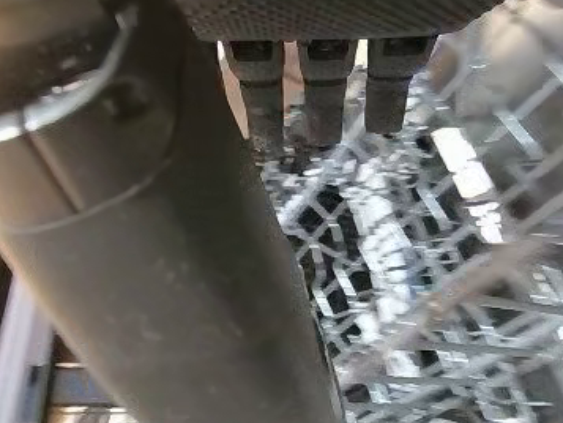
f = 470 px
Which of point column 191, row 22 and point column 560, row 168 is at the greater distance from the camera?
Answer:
point column 560, row 168
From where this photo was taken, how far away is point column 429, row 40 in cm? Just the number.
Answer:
10.3
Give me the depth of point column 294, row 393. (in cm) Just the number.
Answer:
7.2
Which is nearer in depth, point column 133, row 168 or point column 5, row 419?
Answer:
point column 133, row 168
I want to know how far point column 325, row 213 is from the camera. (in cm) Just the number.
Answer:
43.8
